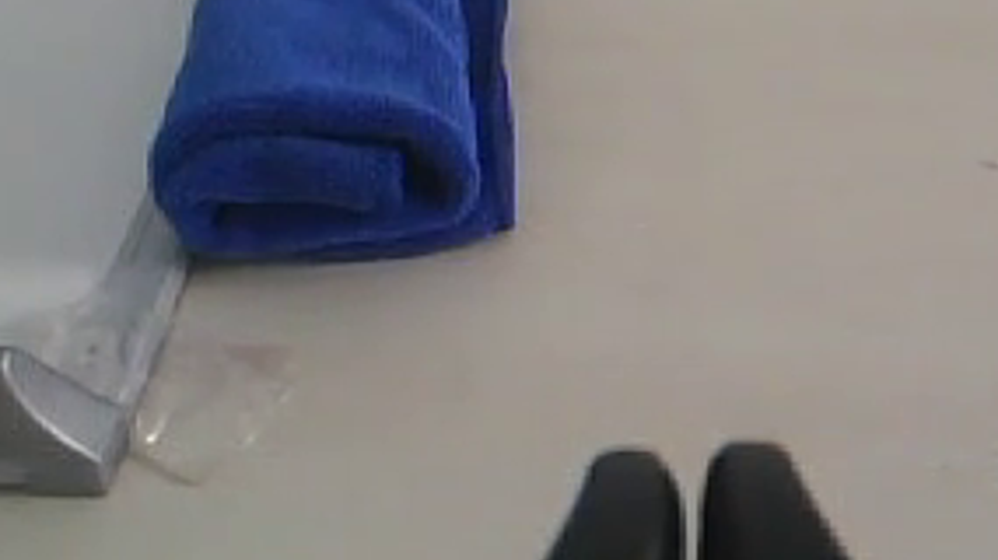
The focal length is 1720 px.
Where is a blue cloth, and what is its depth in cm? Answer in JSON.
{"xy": [337, 120], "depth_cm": 37.5}
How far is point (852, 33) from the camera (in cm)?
46.9
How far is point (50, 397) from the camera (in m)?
0.336
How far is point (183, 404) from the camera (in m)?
0.362
